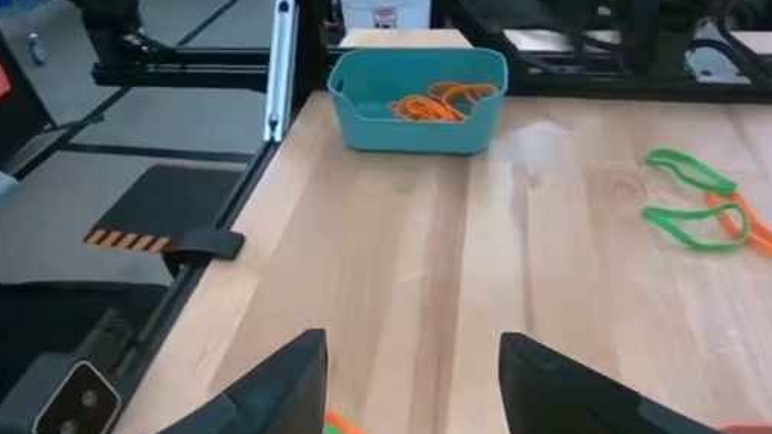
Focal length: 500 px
What's the minimum gripper opening that fits around the teal basket?
Looks like 14.2 cm.
